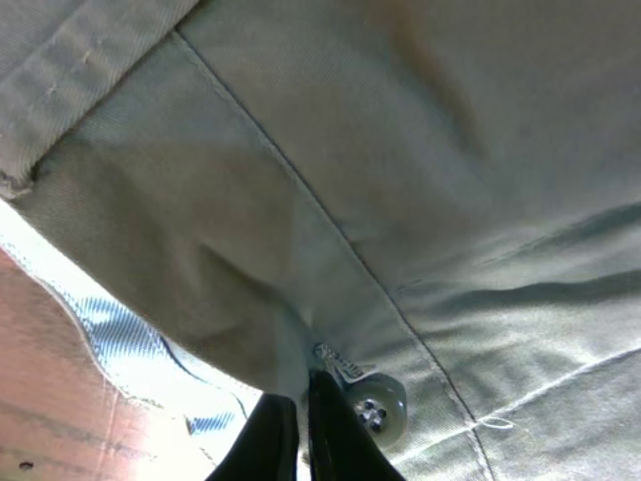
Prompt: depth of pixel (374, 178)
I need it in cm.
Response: 9.7

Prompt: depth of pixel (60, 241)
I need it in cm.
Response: 9.2

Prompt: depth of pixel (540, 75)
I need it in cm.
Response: 9.0

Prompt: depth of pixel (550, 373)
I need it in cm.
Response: 12.2

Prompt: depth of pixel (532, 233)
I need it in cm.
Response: 10.6

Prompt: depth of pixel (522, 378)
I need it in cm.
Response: 12.1

